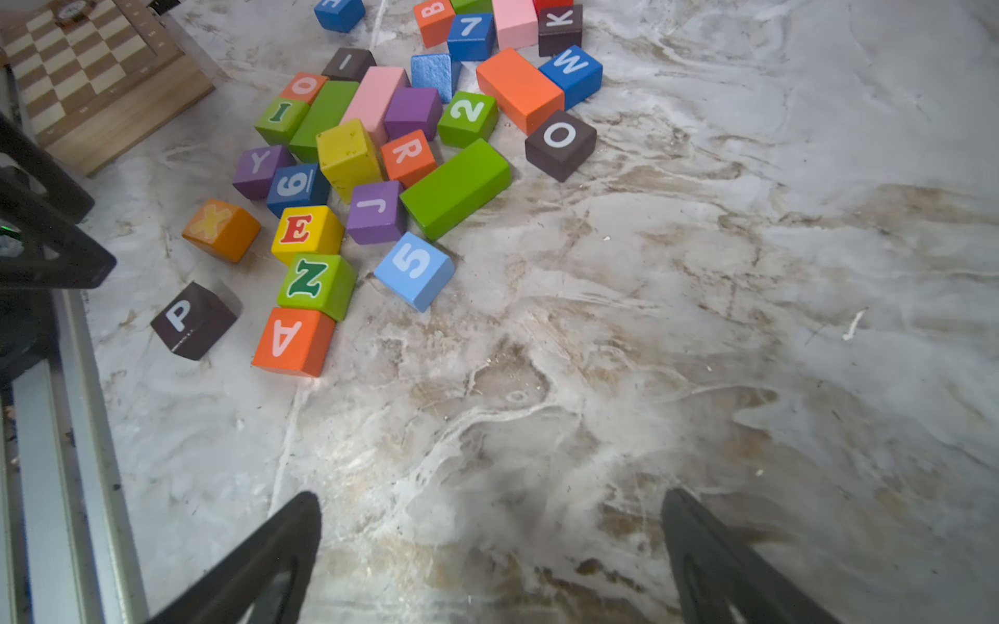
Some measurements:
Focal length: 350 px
- I need to center on the yellow cube at pixel (310, 228). Shift left or right?
- Left.
- Along the gripper frame's vertical axis, how far is the plain green block at pixel (459, 187) from where the gripper points, in inches? Roughly is fine.
- Up 2 inches.
- For the hand to aim right at the yellow cube at pixel (310, 228), up or down according to its camera?
- Up.
